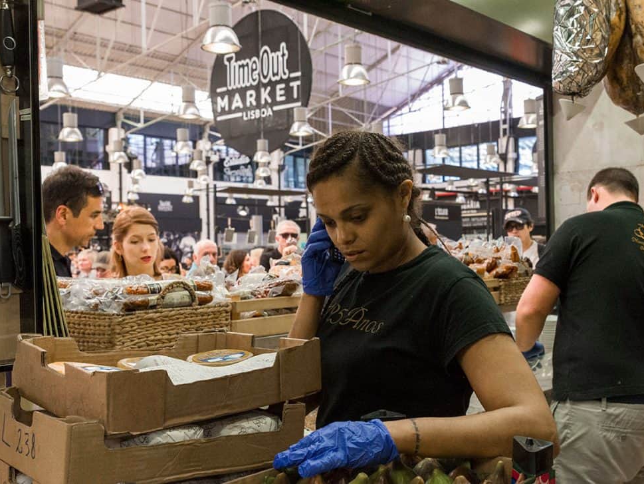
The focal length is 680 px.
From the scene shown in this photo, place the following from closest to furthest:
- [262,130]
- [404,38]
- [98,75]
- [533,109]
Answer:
1. [404,38]
2. [262,130]
3. [533,109]
4. [98,75]

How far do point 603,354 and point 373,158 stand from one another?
5.28 ft

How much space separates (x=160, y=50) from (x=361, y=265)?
55.1ft

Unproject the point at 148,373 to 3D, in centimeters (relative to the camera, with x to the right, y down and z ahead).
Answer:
(-31, 23, 122)

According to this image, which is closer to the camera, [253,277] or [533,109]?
[253,277]

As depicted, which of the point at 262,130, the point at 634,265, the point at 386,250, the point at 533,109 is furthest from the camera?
the point at 533,109

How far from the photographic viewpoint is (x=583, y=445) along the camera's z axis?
2724 mm

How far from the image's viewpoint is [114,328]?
2.41 metres

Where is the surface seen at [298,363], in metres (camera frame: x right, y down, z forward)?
(-0.05, 0.27, 1.50)

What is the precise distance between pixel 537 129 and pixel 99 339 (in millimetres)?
4087

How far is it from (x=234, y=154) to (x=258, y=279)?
723 inches

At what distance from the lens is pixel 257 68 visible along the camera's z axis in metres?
5.48

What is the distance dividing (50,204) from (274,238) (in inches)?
361

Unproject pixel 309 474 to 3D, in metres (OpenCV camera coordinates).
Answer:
(-0.02, 0.42, 1.23)

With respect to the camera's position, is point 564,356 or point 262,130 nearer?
point 564,356

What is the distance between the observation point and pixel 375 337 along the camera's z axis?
1606 millimetres

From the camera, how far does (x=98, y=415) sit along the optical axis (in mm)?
1195

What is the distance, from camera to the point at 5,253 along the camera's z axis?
6.84 ft

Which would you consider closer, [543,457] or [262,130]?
[543,457]

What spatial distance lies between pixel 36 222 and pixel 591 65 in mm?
1731

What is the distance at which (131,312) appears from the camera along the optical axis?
8.08ft

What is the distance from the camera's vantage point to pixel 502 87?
18647 mm

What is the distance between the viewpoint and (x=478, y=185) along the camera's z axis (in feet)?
53.9
